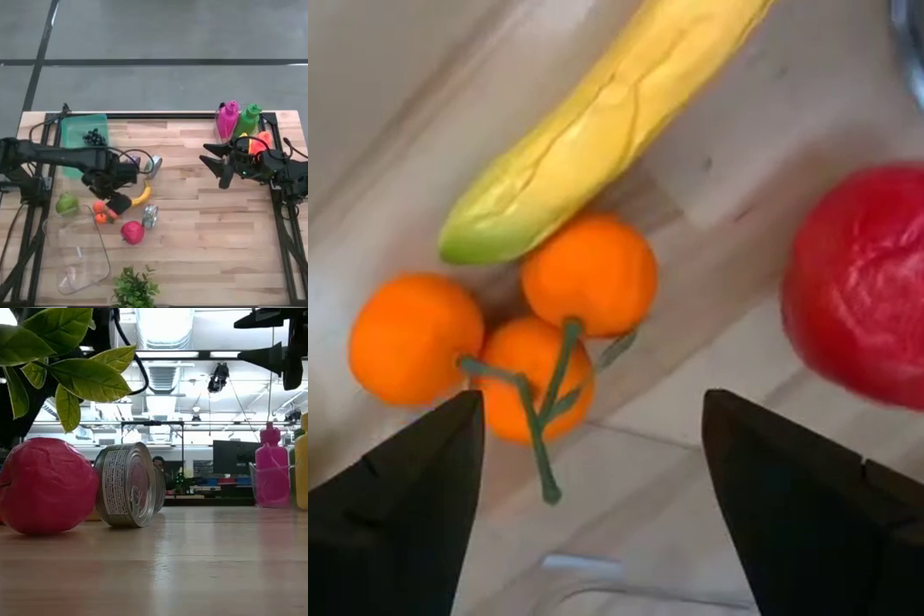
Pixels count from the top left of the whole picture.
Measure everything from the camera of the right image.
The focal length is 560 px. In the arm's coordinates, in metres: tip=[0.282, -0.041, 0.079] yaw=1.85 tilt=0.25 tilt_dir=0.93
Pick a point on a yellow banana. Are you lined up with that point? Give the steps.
Yellow banana: at (595, 118)
Spot straight below the gripper: (552, 270)
Offset right in the picture ≈ 0.011 m
Offset up in the picture ≈ 0.043 m
Picture right, in the arm's axes = (cos(yaw), sin(yaw)) = (cos(1.85), sin(1.85)) = (-0.276, 0.961)
Picture up, in the arm's axes = (-sin(yaw), cos(yaw)) = (-0.961, -0.276)
Move = offset right × picture right + offset up × picture up = 0.011 × (-0.276, 0.961) + 0.043 × (-0.961, -0.276) = (-0.044, -0.001) m
Goal = tip + move = (0.282, -0.041) + (-0.044, -0.001) = (0.238, -0.042) m
Distance to move = √((-0.044)² + (-0.001)²) = 0.044 m
Lined up (within 0.02 m)? 0.044 ≥ 0.02, so no
